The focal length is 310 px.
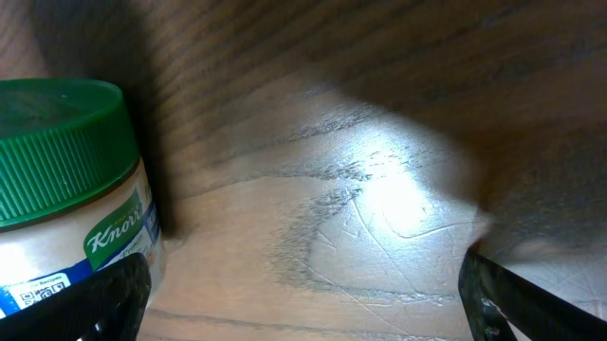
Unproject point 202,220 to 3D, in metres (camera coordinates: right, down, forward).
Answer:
(-0.043, 0.022, 0.134)

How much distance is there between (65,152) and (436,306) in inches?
4.87

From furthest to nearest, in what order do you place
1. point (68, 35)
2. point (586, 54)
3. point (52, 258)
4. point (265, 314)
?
point (265, 314)
point (68, 35)
point (52, 258)
point (586, 54)

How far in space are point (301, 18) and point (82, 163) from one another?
71 mm

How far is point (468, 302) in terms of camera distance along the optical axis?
3.53 inches

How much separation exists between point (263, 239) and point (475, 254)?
75 mm

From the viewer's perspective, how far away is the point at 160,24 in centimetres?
9.7

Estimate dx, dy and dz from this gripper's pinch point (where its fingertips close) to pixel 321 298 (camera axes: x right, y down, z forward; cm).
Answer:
(0.9, 1.9, 3.3)

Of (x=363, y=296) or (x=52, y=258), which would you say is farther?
(x=363, y=296)

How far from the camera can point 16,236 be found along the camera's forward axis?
0.08 m

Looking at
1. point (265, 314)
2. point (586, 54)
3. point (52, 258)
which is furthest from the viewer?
point (265, 314)

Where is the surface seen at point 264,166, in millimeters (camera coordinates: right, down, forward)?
(-13, -1, 107)

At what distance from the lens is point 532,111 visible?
7.0 cm

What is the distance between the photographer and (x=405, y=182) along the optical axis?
0.295 ft

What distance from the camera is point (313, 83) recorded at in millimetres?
87

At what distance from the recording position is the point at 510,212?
0.08 metres

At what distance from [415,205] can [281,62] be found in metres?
0.06

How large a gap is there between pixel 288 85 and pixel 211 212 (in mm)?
67

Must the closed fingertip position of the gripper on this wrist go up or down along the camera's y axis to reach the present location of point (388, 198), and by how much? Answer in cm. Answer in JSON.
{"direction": "up", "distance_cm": 2.6}

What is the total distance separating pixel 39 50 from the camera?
0.12 meters

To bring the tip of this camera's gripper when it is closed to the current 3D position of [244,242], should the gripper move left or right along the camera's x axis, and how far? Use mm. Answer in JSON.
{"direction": "left", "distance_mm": 24}

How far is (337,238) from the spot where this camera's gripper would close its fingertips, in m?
0.02

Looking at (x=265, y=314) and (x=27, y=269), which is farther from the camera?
(x=265, y=314)

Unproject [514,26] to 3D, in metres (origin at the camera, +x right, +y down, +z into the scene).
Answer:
(0.045, -0.030, 0.064)

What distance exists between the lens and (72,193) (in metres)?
0.08

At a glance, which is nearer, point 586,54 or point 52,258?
point 586,54

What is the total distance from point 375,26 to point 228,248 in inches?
4.18
